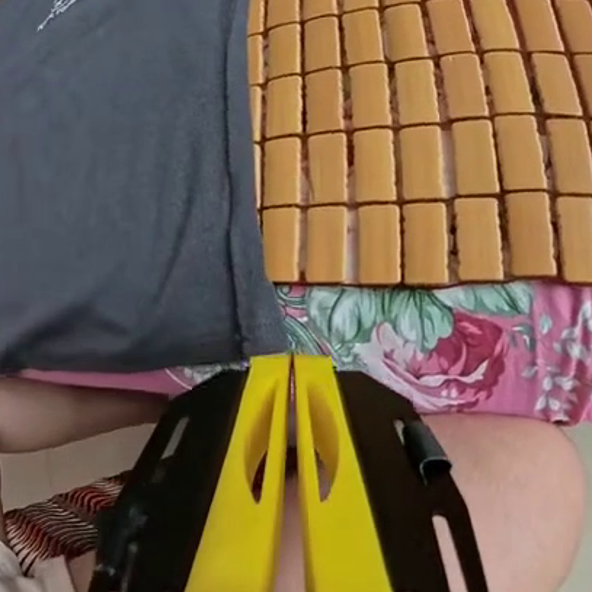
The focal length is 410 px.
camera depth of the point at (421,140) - 19 cm
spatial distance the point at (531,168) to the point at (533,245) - 4 cm
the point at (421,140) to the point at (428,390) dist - 12 cm
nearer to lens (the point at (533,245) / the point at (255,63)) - the point at (533,245)
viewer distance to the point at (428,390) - 20 cm
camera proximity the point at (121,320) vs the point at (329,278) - the point at (329,278)
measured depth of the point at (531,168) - 17 cm
